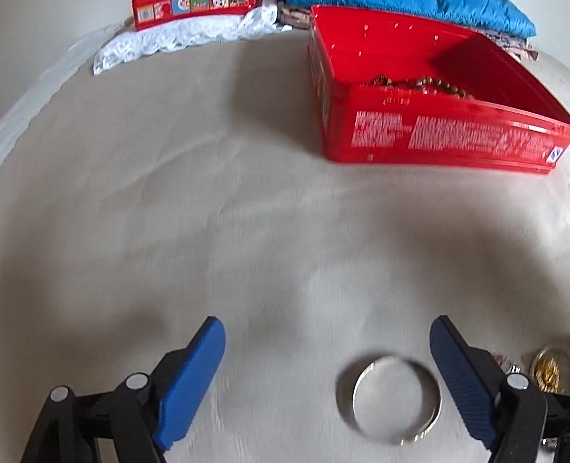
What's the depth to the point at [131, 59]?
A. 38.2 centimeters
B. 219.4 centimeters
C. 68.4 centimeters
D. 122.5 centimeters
A
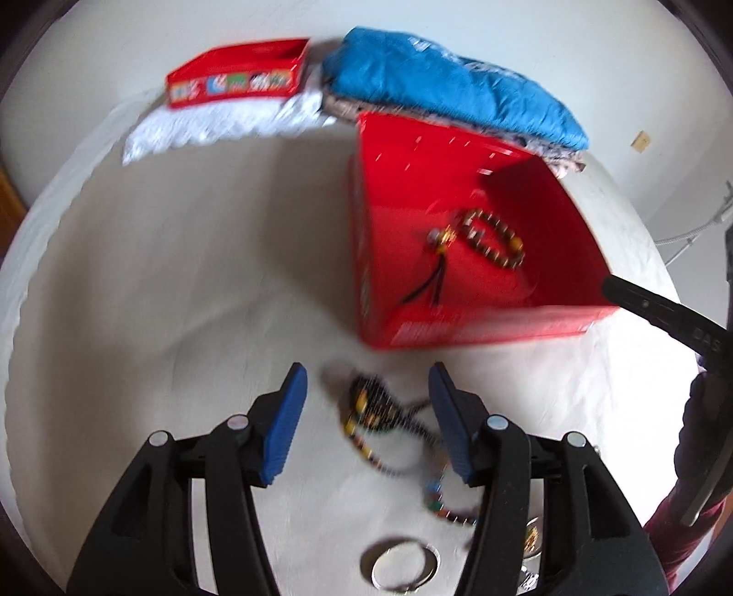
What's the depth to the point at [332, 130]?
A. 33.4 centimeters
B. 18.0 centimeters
A
